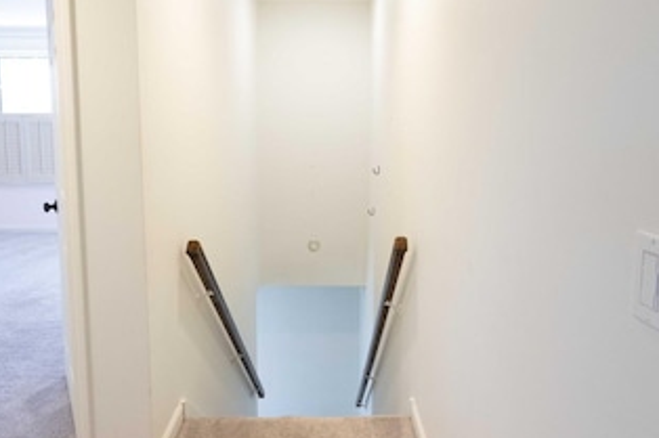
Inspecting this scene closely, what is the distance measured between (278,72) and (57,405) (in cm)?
333

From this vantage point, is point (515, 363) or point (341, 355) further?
point (341, 355)

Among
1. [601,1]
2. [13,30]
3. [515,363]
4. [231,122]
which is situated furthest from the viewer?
[13,30]

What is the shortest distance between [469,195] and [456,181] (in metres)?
0.14

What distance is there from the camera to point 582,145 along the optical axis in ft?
2.61

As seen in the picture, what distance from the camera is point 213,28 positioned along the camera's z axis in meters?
2.86

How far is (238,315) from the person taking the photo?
3860 mm

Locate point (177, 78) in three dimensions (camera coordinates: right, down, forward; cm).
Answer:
(-69, -65, 221)

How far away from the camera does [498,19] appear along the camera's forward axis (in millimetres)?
1137

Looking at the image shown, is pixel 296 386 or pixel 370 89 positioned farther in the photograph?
pixel 296 386

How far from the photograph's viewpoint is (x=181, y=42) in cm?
223

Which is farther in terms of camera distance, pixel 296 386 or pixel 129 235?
pixel 296 386

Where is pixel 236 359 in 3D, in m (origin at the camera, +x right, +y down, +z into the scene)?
(-0.67, 0.97, 3.64)

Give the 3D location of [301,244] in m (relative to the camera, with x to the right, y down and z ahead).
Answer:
(-0.30, 0.22, 5.12)

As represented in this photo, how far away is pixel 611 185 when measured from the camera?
2.36ft

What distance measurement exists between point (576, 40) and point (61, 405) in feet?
8.98

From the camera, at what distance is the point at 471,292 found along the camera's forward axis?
1.43 m

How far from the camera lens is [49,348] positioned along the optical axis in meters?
3.27

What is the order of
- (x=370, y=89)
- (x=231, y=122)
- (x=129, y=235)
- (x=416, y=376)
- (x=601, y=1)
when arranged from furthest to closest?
(x=370, y=89) > (x=231, y=122) > (x=416, y=376) > (x=129, y=235) > (x=601, y=1)

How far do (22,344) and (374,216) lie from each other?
2.68 meters

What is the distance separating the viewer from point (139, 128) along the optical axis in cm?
175

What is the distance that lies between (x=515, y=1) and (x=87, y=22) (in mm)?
1397

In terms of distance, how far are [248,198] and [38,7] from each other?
130 inches
